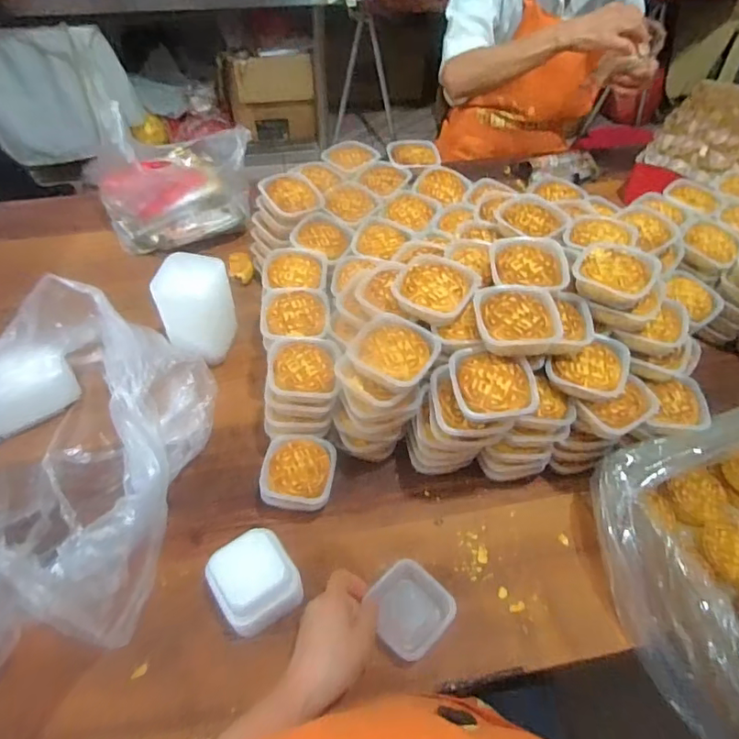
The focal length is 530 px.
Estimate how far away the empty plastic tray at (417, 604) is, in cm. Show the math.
Endpoints: (376, 581), (439, 639)
True span ≈ 8.9 cm
Span in the image = √((439 − 376)² + (639 − 581)²) = 86 px
Depth = focal length × true span ÷ span in the image = 530 × 8.9 ÷ 86 = 54.8 cm
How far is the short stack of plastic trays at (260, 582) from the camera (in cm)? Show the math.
Endpoints: (229, 542), (279, 620)
True span ≈ 9.5 cm
Span in the image = √((279 − 229)² + (620 − 542)²) = 93 px
Depth = focal length × true span ÷ span in the image = 530 × 9.5 ÷ 93 = 54.1 cm
